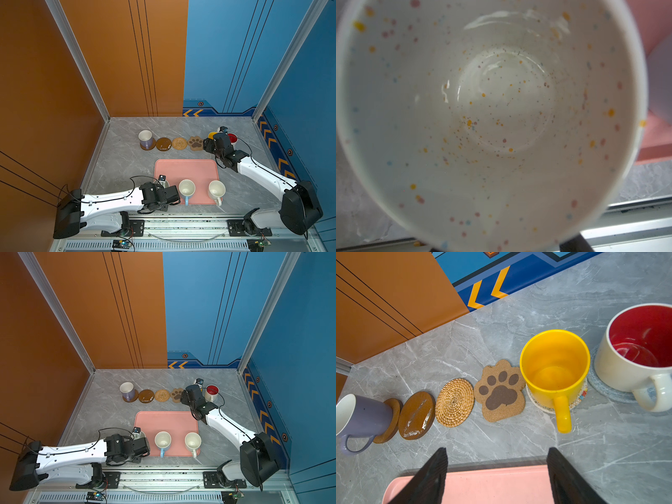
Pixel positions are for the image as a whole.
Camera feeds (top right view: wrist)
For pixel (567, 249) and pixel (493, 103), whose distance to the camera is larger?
pixel (493, 103)
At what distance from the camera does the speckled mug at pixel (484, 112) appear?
134 mm
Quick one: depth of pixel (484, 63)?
125 mm
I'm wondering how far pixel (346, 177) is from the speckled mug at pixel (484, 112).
146 mm
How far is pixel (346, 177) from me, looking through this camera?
168 mm
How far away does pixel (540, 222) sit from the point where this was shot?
63 mm
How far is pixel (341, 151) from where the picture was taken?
164 mm
